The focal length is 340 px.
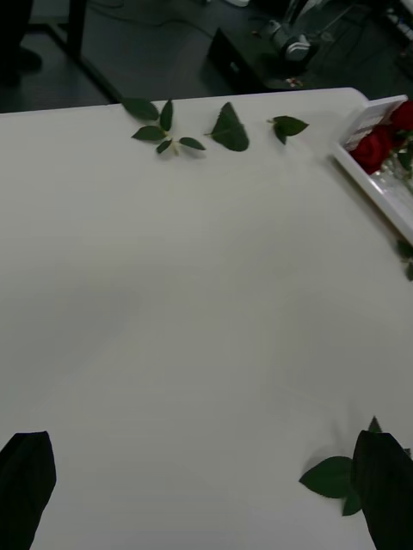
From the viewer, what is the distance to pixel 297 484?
37.2 cm

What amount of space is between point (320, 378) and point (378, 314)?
0.642 feet

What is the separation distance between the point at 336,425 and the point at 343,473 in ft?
0.179

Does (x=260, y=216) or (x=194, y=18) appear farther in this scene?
(x=194, y=18)

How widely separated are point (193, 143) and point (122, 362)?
37.5cm

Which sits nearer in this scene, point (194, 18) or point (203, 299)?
point (203, 299)

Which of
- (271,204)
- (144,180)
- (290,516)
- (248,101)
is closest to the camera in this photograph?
(290,516)

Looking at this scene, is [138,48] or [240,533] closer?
[240,533]

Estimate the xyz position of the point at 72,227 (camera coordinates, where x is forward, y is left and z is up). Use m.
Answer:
(0.408, 0.160, 0.058)

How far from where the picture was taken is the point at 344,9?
12.605 feet

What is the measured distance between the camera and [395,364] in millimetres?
531

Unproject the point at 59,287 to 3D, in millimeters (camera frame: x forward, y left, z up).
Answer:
(366, 158, -13)

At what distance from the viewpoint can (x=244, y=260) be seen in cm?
50.0

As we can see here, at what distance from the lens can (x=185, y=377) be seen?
377mm

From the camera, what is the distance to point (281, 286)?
0.506 m

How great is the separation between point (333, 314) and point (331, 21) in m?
4.431

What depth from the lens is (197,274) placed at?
0.451 metres

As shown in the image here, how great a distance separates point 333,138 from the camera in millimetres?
730

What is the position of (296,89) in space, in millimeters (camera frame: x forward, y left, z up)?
(2219, -608, 1234)

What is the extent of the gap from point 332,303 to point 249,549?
345mm

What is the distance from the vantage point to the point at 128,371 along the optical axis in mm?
354

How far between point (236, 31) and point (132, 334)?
2584mm

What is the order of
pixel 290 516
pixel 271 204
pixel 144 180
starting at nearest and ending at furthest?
pixel 290 516 < pixel 144 180 < pixel 271 204
